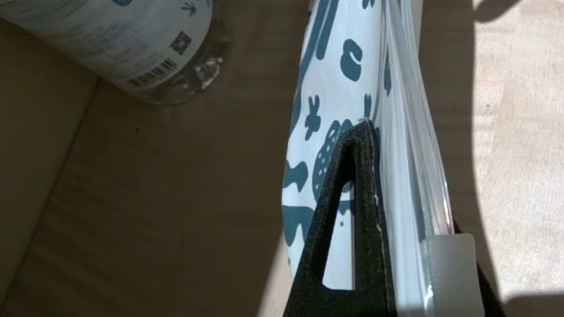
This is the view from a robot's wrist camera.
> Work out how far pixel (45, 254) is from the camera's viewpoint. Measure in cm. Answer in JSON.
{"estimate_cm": 28.0}
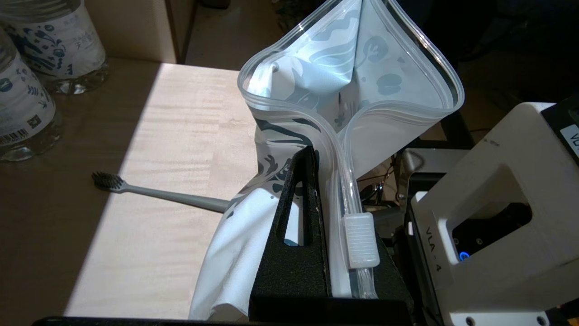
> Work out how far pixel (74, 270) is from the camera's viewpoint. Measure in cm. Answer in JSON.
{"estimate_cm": 21.3}
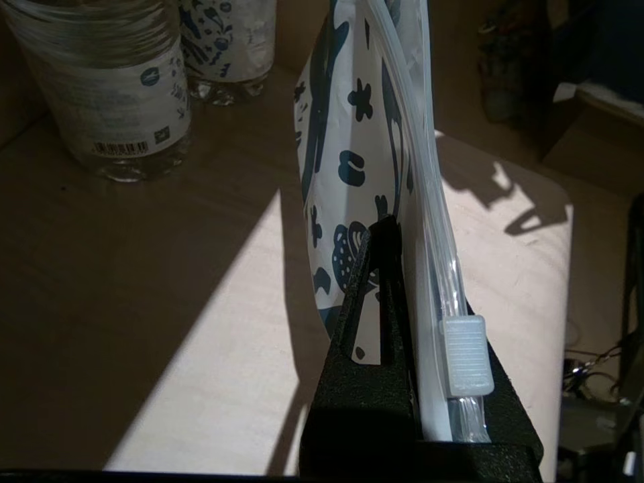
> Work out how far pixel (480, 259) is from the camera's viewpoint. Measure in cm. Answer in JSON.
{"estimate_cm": 27.5}
